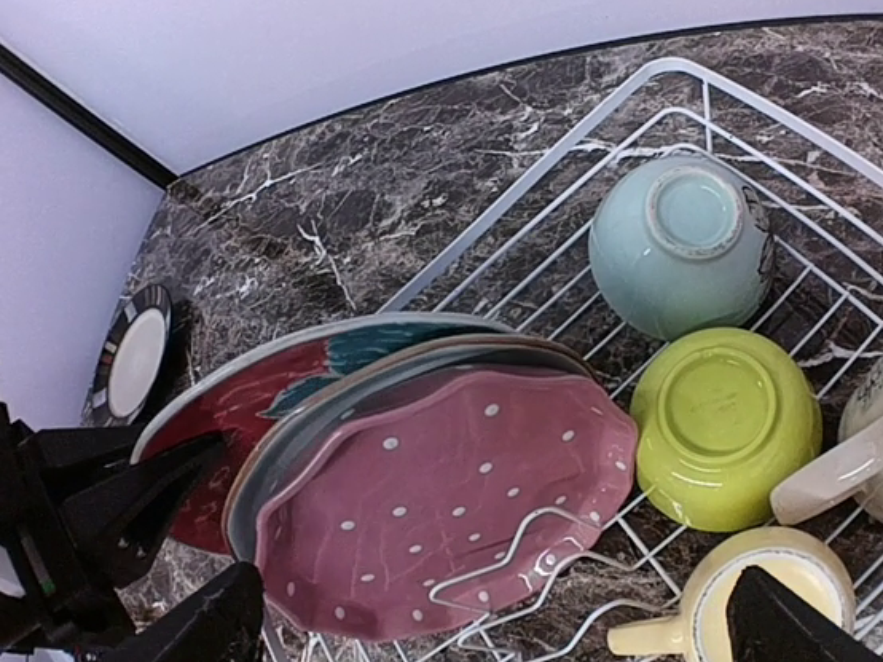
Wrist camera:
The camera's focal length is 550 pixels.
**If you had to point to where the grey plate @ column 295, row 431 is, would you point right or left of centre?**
Left.

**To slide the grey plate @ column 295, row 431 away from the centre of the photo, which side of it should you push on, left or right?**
Right.

